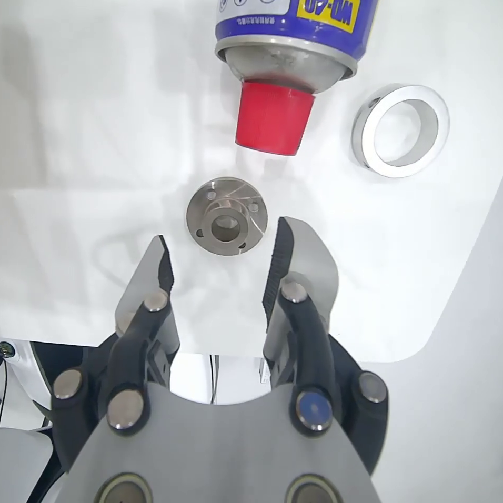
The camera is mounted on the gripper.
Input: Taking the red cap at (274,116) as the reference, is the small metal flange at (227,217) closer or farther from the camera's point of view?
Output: farther
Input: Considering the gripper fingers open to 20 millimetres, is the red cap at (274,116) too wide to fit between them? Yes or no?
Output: yes
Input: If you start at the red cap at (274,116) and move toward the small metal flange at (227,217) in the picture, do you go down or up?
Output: down
